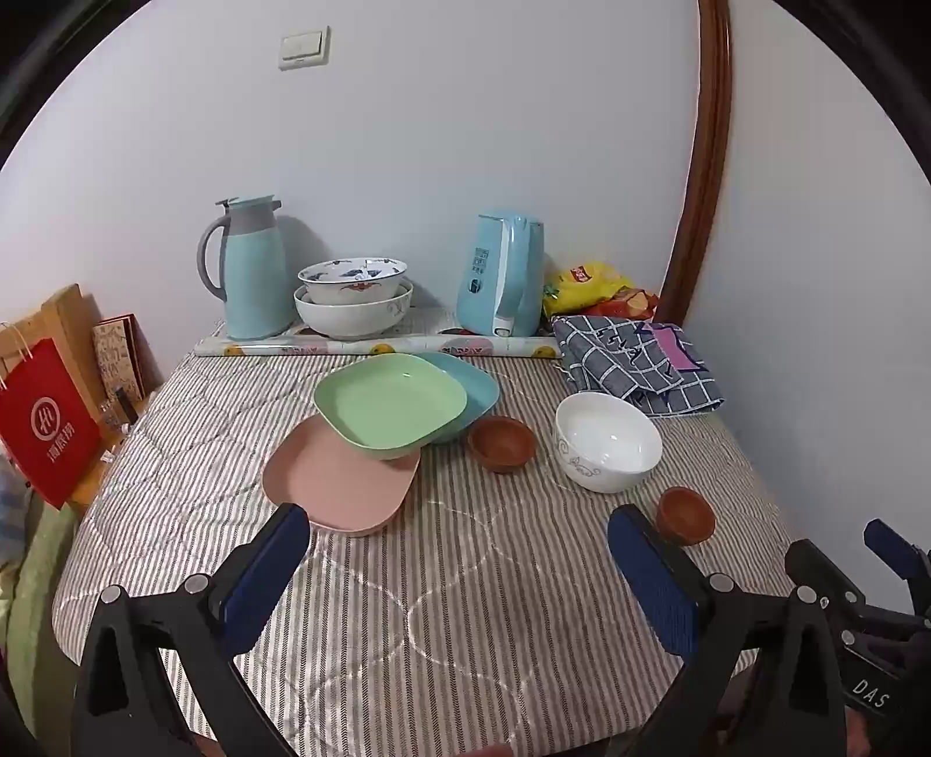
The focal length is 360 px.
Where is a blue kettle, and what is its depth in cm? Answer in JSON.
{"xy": [505, 274], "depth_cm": 46.5}
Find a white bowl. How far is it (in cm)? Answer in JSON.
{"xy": [608, 442], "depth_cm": 38.5}
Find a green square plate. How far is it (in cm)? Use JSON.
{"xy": [391, 402], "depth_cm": 38.9}
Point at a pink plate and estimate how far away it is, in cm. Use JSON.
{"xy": [344, 478], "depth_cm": 33.5}
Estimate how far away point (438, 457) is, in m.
0.377
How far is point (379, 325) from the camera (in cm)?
51.2
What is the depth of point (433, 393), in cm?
39.1
